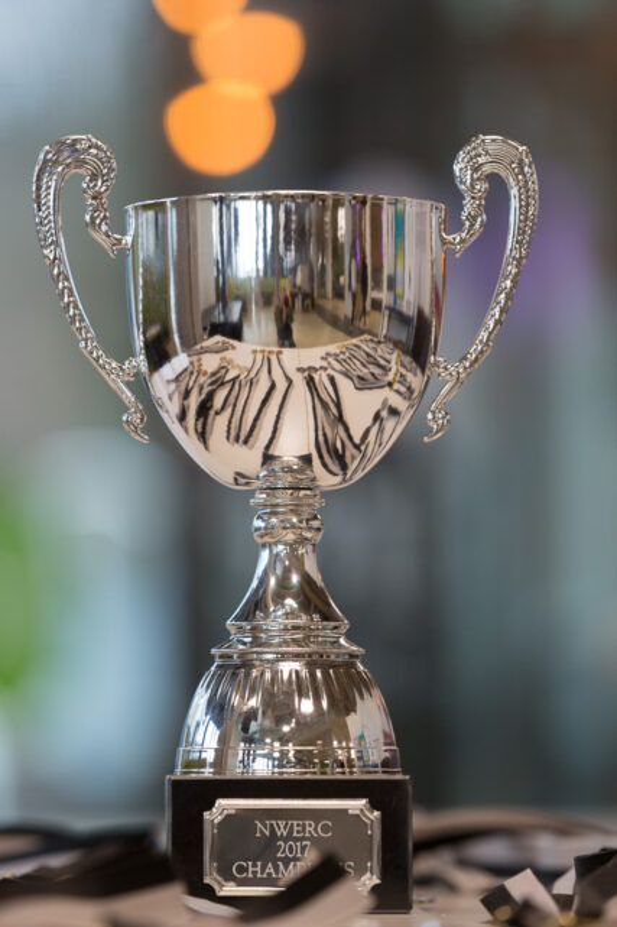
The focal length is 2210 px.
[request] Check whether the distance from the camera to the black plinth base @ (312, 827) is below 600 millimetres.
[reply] no
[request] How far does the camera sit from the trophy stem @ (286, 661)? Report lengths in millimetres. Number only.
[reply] 938
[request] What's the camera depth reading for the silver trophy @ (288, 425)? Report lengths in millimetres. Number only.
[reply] 941
